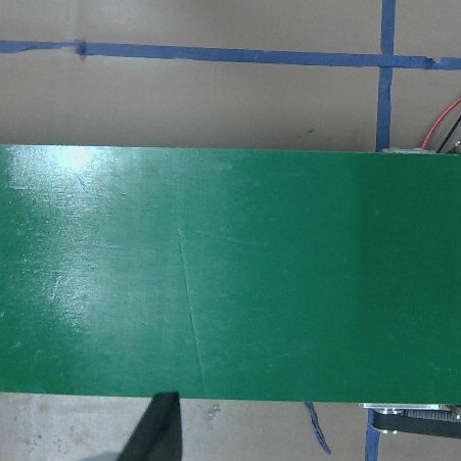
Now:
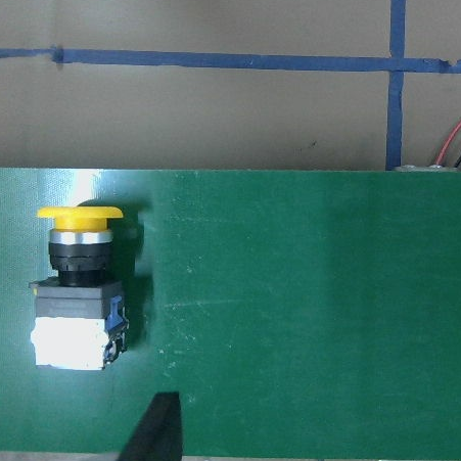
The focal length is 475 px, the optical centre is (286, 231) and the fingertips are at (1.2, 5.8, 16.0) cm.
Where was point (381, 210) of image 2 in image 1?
[370, 186]
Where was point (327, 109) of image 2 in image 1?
[324, 100]
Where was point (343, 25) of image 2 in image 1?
[339, 25]
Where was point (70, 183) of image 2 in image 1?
[98, 158]
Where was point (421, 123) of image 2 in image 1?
[407, 113]
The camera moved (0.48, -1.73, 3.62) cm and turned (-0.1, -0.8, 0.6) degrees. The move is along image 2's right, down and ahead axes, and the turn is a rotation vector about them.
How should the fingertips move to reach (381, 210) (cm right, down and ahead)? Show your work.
Same point in image 1: (370, 186)
Lens distortion: small
With the camera's turn undone = (370, 186) rotated by (0.1, 0.8, -0.6) degrees = (376, 184)
Shift in y = 184 − 210 = -26 px
Pixels from centre = 184 − 231 = -47 px
Depth = (focal length × move down − pixels from centre × move ahead) / shift = (475 × (-1.73) − (-47) × 3.62) / (-26) = (-821.75 − (-170.14)) / (-26) = -651.61 / (-26) = 25.1 cm
Right of the camera = (x − centre x) × depth / focal length = (381 − 286) × 25.1 / 475 = 5.0 cm
Down from the camera = (y − centre y) × depth / focal length = (210 − 231) × 25.1 / 475 = -1.1 cm
From the fingertips = (right, down, depth) − fingertips = (5.0, -1.1, 25.1) − (1.2, 5.8, 16.0) = (3.8, -6.9, 9.1) cm
Between the fingers? no
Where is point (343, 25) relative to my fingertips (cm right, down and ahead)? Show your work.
Same point in image 1: (339, 25)
Lens distortion: small
With the camera's turn undone = (339, 25) rotated by (0.1, 0.8, -0.6) degrees = (344, 23)
Shift in y = 23 − 25 = -2 px, too small to triangulate
Estimated depth ≈ 32.8 cm
Right of the camera = (x − centre x) × depth / focal length = (343 − 286) × 32.8 / 475 = 3.9 cm
Down from the camera = (y − centre y) × depth / focal length = (25 − 231) × 32.8 / 475 = -14.2 cm
From the fingertips = (right, down, depth) − fingertips = (3.9, -14.2, 32.8) − (1.2, 5.8, 16.0) = (2.7, -20.0, 16.8) cm
Between the fingers? no
